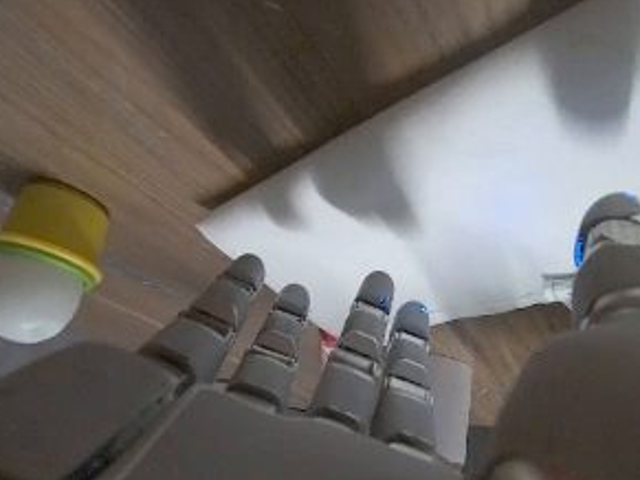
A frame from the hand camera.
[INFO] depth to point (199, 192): 9.9 inches
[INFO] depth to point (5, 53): 7.6 inches
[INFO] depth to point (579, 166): 6.3 inches
